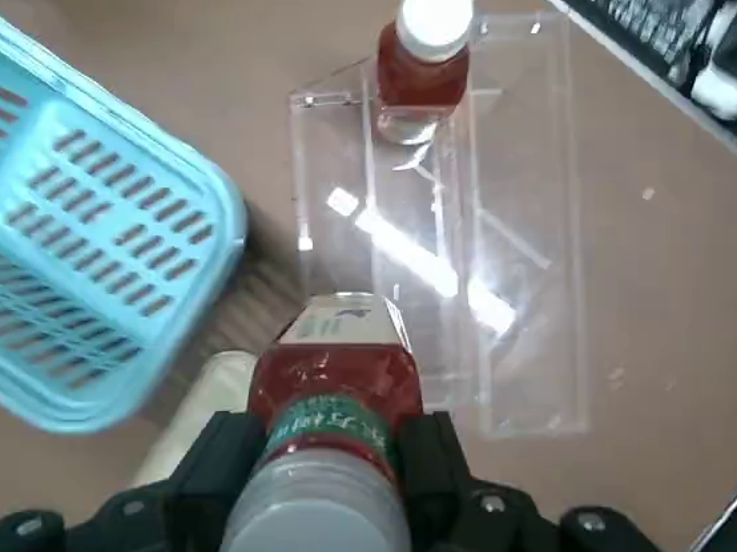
Which is nearer to us in this shot, pixel 729,506 or pixel 405,104?
Pixel 405,104.

i need the depth for pixel 121,283
I need it in millimeters.
About 546 mm.

Depth to pixel 608,303, please. I need it in millimeters.
About 556 mm.

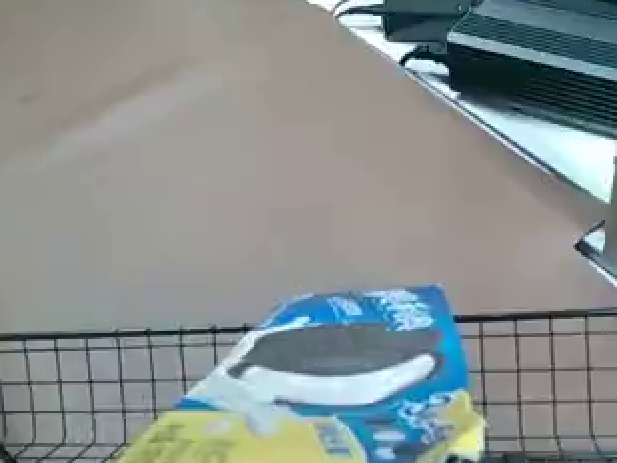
Which is nearer to us in this shot, pixel 572,384 or pixel 396,192?
Pixel 572,384.

i need the depth for pixel 510,182
I need it in millimeters.
About 576 mm.

Depth to pixel 454,132, please. I need it in millimeters.
About 630 mm.

